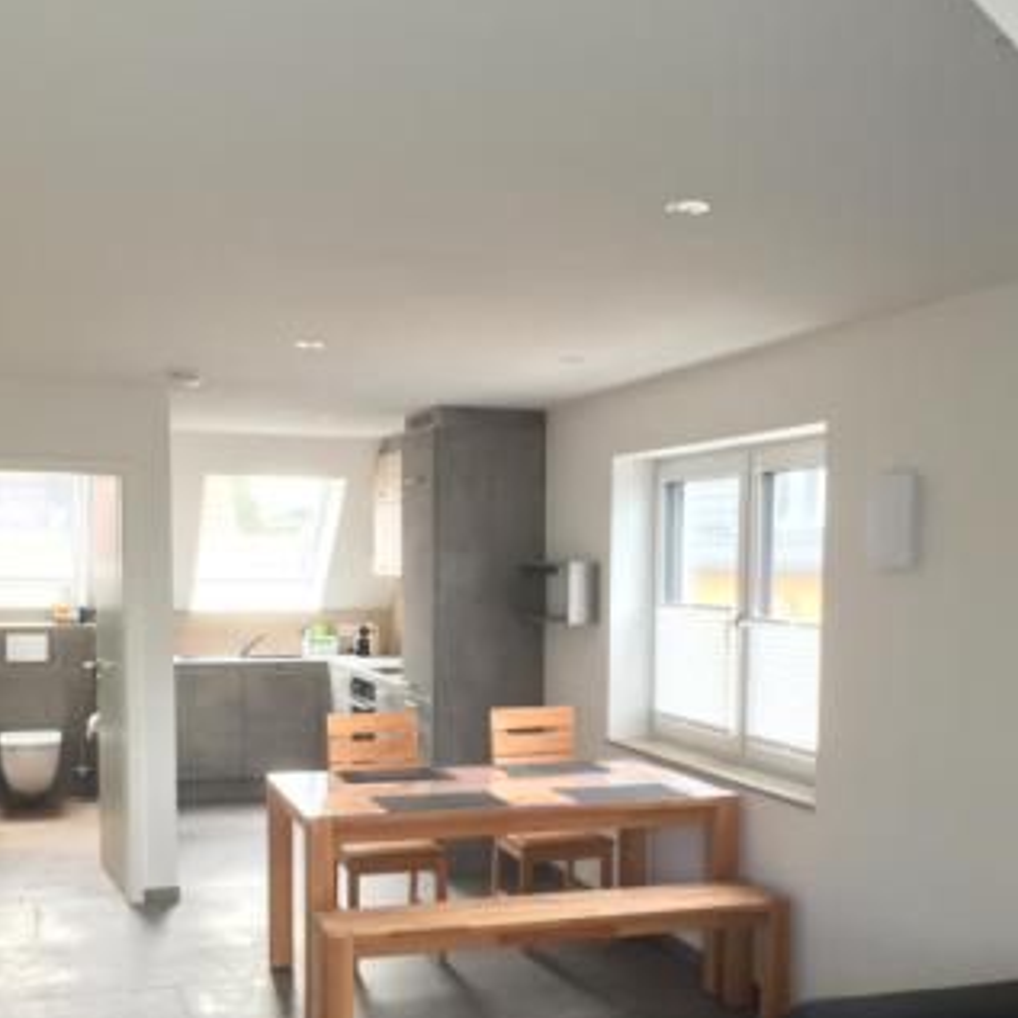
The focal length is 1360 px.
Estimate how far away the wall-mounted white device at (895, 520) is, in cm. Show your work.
Opposite edges: (895, 467), (895, 574)
Physical size ≈ 30.8 cm
Apparent size = 574 − 467 = 107 px
Depth = focal length × physical size / apparent size = 1360 × 30.8 / 107 = 391.5 cm
